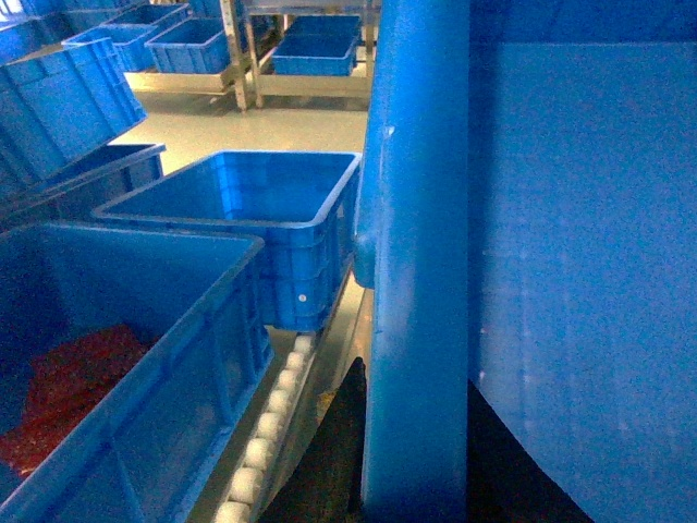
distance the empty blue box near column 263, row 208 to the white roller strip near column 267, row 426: 0.616 m
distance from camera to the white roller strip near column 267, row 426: 0.485 m
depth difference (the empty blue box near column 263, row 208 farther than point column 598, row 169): 0.748 m
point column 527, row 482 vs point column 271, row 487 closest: point column 527, row 482
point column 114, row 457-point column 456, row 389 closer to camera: point column 456, row 389
